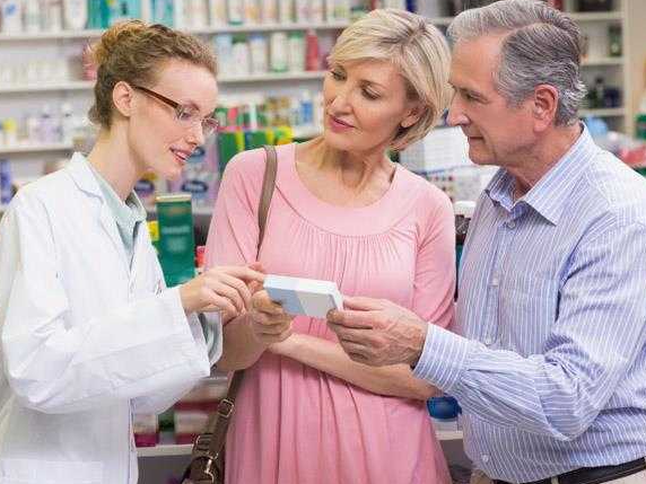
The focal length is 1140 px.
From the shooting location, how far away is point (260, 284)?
202 centimetres

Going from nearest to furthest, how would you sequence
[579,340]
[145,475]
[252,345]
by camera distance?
[579,340]
[252,345]
[145,475]

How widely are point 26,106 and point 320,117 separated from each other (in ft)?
6.89

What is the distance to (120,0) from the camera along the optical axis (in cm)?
792

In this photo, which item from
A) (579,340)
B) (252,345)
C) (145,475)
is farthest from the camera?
(145,475)

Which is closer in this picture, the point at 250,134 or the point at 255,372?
the point at 255,372

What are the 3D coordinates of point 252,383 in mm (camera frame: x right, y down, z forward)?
(-147, 294, 2379)

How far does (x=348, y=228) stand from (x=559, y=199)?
0.52m

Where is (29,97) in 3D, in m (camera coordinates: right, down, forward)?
(-2.09, -1.03, 8.13)

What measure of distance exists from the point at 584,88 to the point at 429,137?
1415 mm

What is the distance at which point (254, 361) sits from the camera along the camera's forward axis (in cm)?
231

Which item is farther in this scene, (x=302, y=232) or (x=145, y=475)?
(x=145, y=475)

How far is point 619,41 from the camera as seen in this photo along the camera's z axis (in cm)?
878

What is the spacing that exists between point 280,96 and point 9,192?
206 centimetres

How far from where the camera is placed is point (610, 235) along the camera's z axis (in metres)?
1.86

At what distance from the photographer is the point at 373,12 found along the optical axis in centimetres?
235

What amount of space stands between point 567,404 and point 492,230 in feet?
1.37

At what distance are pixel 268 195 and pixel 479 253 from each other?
1.54 ft

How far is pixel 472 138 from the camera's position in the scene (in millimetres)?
2057

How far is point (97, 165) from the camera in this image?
6.76 feet

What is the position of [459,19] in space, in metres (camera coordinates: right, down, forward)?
(0.24, -0.40, 2.04)

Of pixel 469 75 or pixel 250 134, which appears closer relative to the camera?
pixel 469 75

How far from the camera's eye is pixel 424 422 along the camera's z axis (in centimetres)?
241
